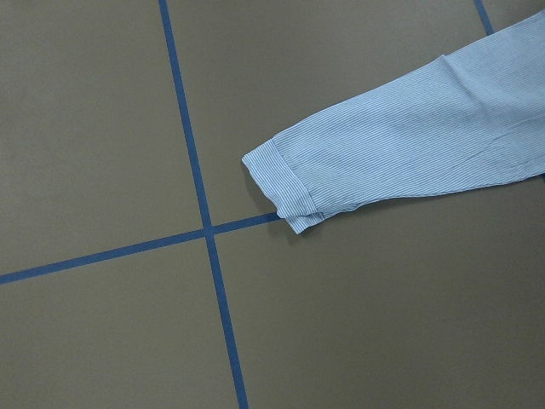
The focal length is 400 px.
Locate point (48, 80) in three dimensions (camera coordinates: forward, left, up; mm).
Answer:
(499, 283, 160)

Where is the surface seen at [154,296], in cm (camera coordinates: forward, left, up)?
(44.2, 13.2, -10.1)

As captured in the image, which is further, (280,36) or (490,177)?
(280,36)

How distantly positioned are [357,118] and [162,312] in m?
0.318

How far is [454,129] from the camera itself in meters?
0.476

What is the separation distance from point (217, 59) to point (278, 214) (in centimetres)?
21.8

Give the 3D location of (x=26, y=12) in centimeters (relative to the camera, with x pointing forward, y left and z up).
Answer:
(52.0, 32.6, 25.7)

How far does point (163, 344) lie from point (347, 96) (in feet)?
1.182

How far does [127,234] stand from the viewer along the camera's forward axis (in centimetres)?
45.7

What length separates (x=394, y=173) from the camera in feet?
1.526

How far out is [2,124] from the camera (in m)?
0.488

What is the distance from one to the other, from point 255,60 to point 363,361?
0.378 m

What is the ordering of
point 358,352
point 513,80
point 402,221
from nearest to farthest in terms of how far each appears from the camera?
point 358,352
point 402,221
point 513,80

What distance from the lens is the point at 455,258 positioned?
44.6 centimetres

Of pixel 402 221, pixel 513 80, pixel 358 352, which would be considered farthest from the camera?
pixel 513 80

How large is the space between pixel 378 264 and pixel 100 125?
371mm

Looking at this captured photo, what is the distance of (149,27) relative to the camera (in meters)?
0.512

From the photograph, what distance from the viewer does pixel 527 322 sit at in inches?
16.96

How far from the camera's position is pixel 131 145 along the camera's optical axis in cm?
48.0

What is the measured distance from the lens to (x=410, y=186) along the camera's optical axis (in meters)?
0.459

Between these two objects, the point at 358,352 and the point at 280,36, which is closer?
the point at 358,352

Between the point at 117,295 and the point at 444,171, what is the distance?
401 millimetres
